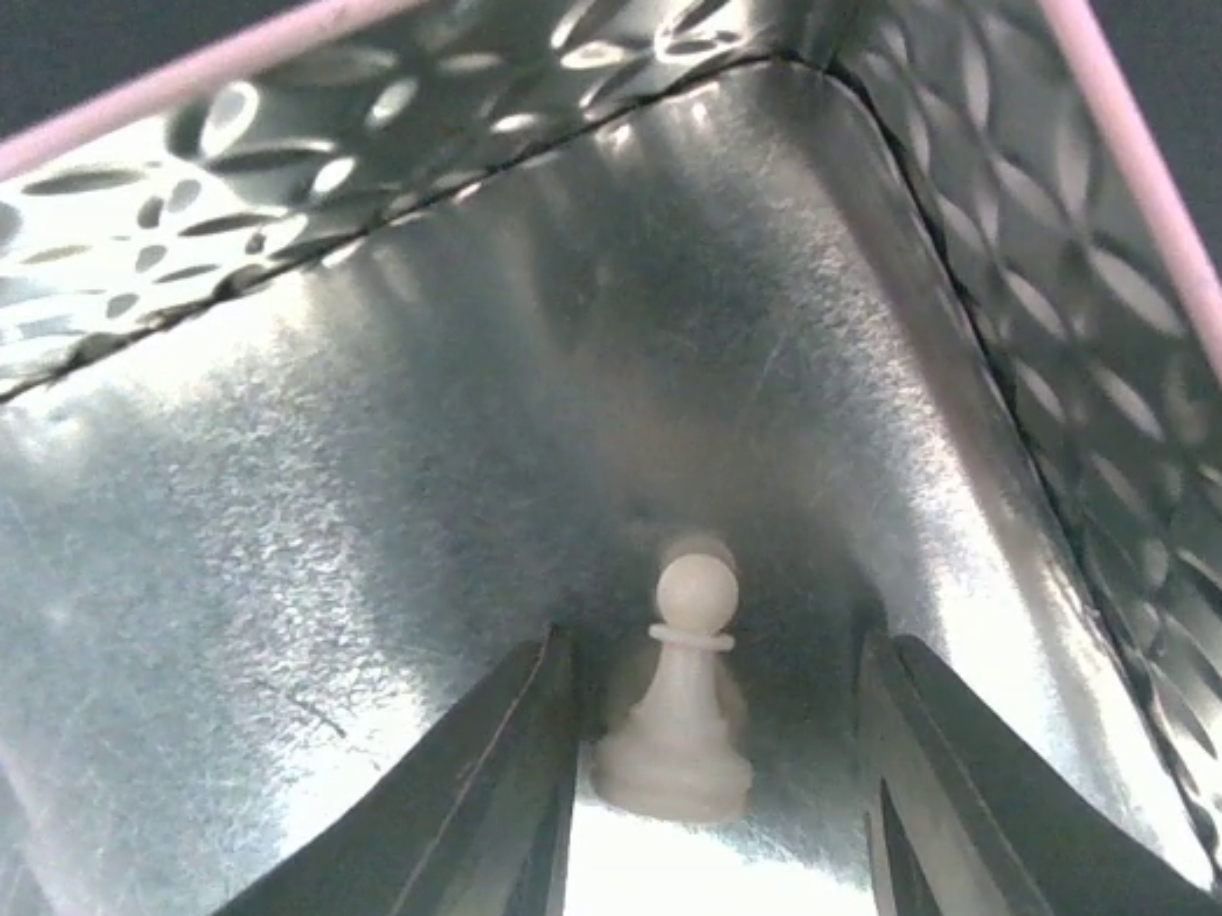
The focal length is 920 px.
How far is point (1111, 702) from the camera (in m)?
0.098
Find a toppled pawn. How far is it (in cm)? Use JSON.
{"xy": [671, 765], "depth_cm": 8.8}
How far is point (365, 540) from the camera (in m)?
0.098
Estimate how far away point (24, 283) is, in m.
0.070
